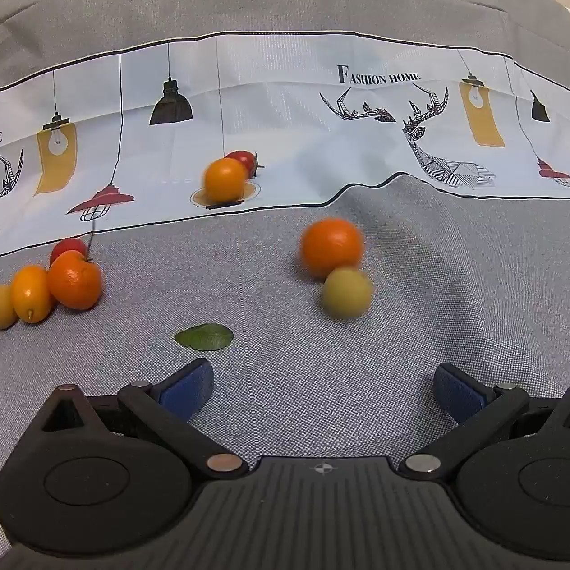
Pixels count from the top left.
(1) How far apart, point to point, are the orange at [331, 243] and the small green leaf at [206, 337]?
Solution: 86 mm
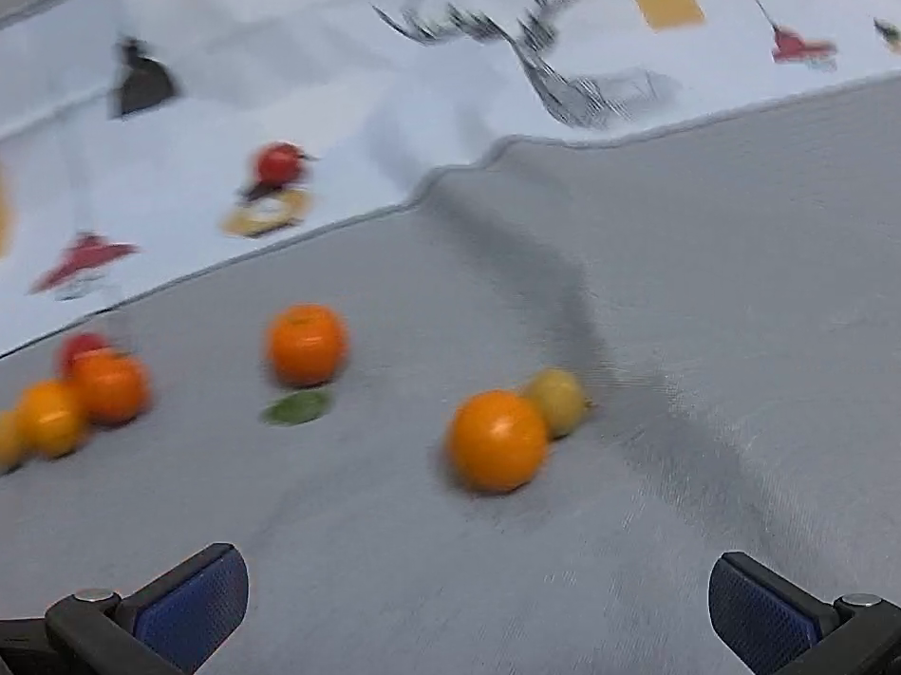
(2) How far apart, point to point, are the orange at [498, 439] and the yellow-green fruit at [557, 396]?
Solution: 34 mm
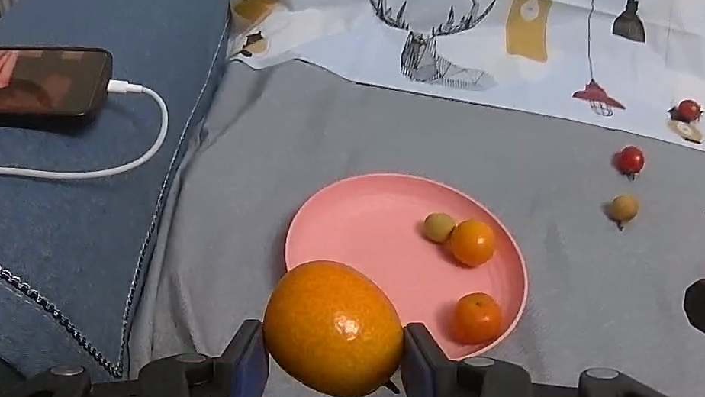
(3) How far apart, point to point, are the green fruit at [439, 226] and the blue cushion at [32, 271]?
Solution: 334 mm
